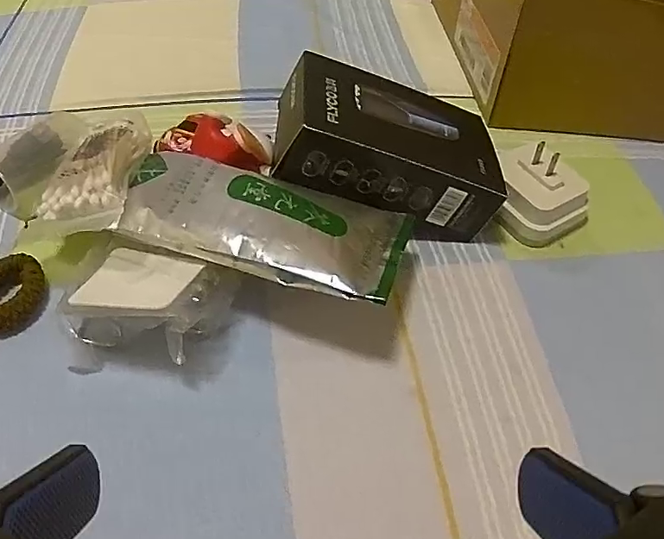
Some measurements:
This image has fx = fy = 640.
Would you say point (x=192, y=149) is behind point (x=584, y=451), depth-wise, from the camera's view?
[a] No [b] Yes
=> b
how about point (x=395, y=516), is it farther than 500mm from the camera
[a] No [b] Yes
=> a
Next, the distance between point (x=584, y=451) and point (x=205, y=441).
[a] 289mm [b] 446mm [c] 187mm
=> c
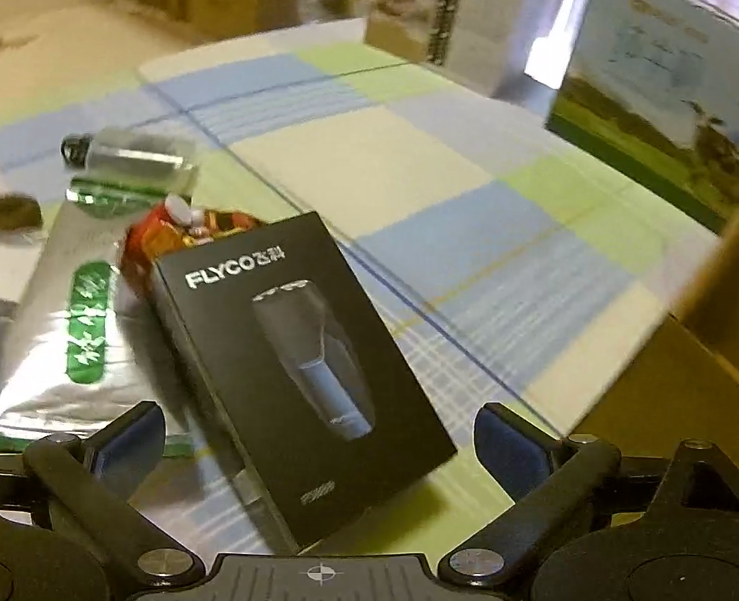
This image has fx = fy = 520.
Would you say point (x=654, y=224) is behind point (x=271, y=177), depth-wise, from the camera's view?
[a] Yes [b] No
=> a
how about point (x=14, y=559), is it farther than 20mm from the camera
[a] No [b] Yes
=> b
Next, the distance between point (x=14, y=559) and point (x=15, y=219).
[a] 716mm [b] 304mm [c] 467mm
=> b
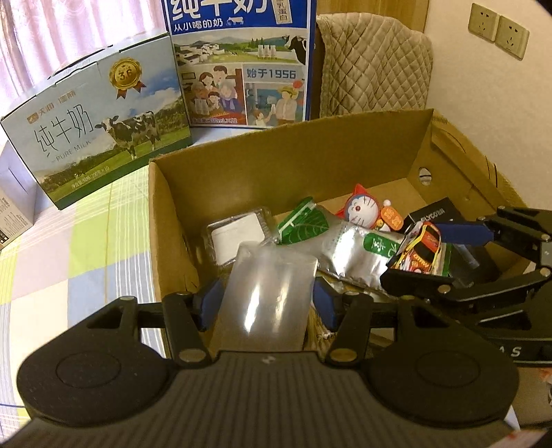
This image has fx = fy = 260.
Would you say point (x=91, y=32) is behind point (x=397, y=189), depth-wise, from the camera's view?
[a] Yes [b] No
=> a
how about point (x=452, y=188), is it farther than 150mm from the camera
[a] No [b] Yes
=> b
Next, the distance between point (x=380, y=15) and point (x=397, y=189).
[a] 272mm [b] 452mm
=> b
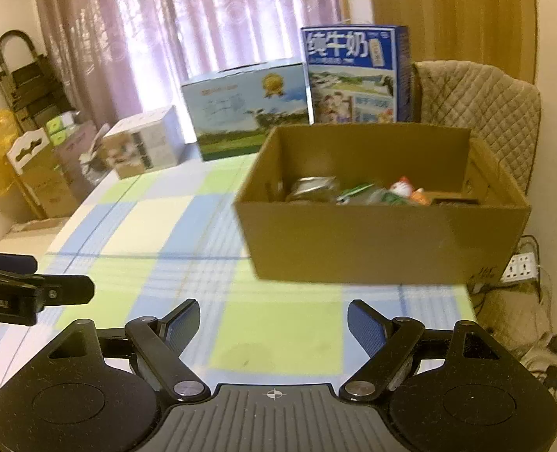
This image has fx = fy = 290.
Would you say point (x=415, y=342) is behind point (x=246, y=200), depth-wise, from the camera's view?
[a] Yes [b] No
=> b
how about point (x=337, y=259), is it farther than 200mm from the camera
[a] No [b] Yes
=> b
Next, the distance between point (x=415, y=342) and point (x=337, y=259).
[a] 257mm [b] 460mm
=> a
